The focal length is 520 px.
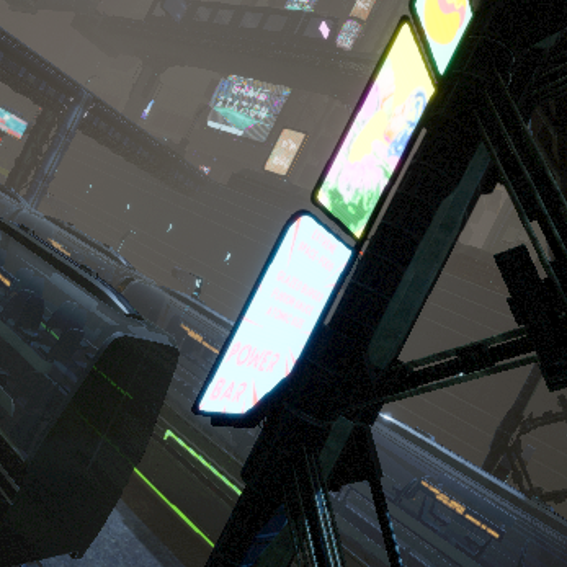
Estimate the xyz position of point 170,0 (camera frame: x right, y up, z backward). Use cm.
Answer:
(-1030, 2544, -4595)

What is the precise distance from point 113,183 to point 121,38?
1940 centimetres

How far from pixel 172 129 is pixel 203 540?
194 feet

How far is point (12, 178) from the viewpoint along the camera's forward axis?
3106 cm

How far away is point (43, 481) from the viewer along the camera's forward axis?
8887mm

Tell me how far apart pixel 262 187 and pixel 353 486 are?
28.9m

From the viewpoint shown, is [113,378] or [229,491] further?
[229,491]

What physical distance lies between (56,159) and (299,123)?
30776mm

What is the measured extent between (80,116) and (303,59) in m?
18.7

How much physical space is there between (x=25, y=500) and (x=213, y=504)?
6560mm

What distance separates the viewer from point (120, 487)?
35.1 ft

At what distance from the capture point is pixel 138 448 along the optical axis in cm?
1065

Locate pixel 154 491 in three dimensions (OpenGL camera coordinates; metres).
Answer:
(-4.25, -6.73, -16.73)

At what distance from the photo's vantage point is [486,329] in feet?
95.9

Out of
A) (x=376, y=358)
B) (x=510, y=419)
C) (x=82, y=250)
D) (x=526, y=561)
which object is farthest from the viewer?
(x=82, y=250)

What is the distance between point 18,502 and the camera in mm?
8619

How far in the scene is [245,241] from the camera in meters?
37.8

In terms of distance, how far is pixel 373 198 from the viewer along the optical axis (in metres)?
3.63

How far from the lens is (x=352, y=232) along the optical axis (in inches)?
140

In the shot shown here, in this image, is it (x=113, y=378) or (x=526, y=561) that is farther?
(x=526, y=561)

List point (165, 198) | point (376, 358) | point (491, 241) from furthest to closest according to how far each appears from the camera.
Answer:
point (165, 198) > point (491, 241) > point (376, 358)

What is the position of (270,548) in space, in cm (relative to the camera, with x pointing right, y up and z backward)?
(-12, -206, -411)

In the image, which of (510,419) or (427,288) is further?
(510,419)
